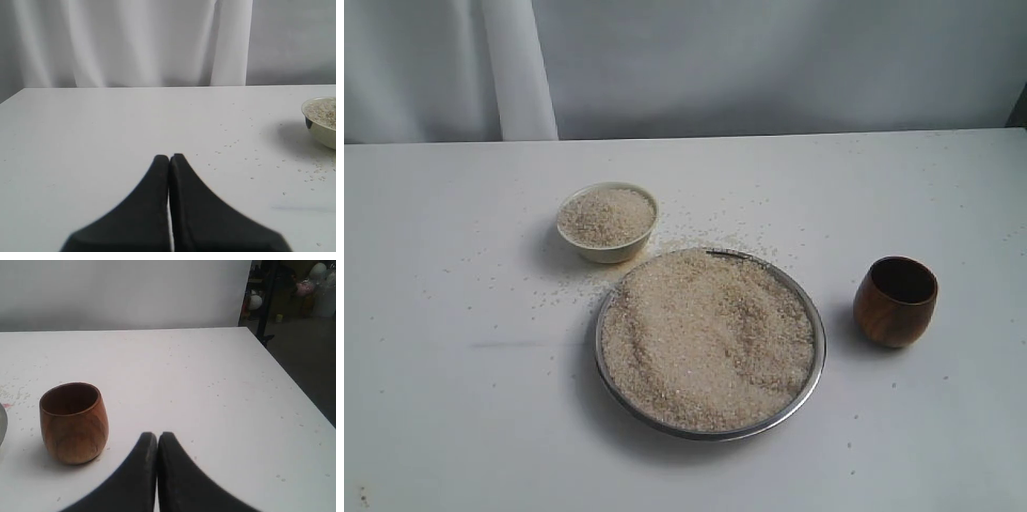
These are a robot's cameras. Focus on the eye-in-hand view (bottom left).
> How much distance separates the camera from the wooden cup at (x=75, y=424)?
310 mm from the camera.
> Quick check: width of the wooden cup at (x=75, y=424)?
My estimate is 75 mm.
